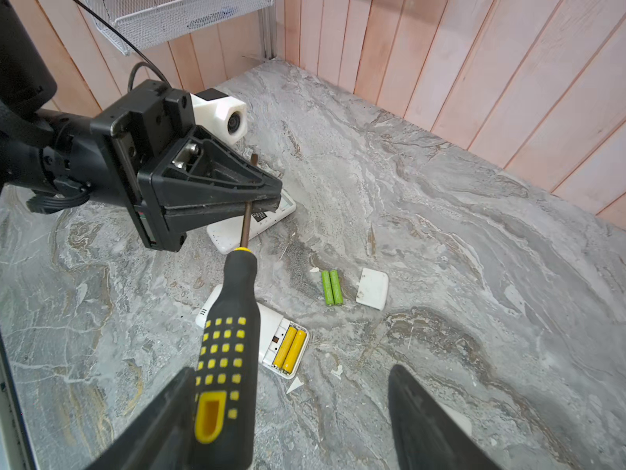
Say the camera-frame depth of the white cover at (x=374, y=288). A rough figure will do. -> Approximately 34 cm.
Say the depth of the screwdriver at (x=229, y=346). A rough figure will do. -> Approximately 9 cm.
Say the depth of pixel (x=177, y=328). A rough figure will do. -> Approximately 31 cm.
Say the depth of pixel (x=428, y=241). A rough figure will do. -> Approximately 40 cm.
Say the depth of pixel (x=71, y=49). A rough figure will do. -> Approximately 44 cm.
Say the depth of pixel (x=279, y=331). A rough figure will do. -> Approximately 30 cm.
